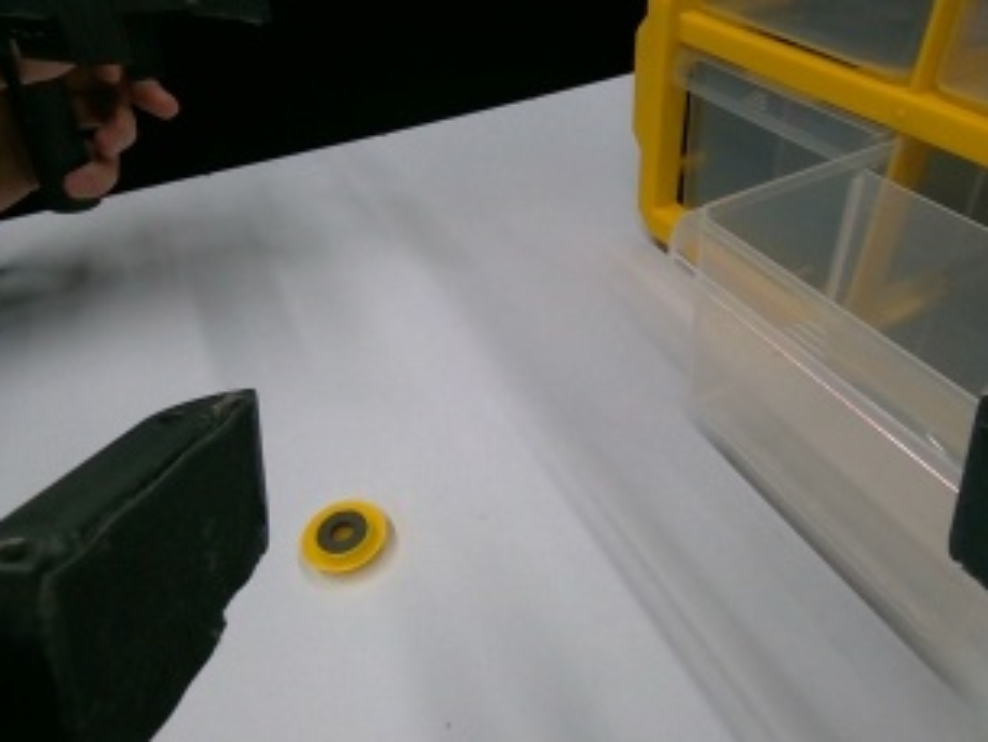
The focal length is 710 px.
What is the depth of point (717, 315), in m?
0.225
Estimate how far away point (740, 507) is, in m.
0.255
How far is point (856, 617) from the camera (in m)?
0.221
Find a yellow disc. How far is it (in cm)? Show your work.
Pixel: (344, 536)
Edge pixels: (316, 564), (373, 507)
Size in pixels = √((373 - 316)² + (564 - 507)²) = 81 px
Physical size ≈ 2.7 cm
Distance = focal length × physical size / size in pixels = 710 × 2.7 / 81 = 23.7 cm
